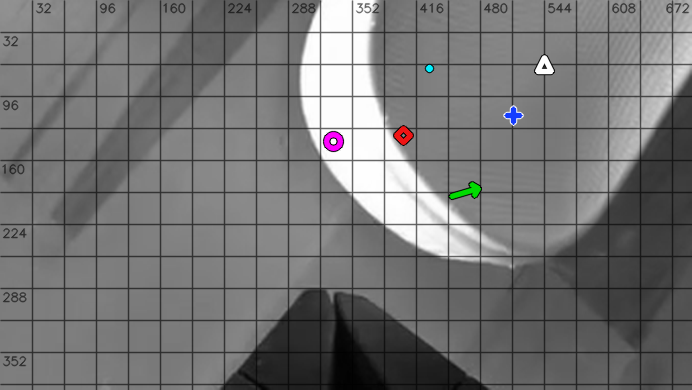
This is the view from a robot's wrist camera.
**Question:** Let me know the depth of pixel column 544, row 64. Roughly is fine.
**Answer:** 14 cm or so.

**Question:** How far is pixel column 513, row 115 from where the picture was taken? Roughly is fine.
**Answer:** 14 cm, roughly.

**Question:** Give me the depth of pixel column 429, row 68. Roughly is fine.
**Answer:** Estimated at 13 cm.

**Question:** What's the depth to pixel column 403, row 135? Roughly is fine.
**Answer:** I'd estimate 13 cm.

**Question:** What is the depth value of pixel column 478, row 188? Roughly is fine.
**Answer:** Maybe 13 cm.

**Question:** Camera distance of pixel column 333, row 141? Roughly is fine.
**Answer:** It's about 13 cm away.

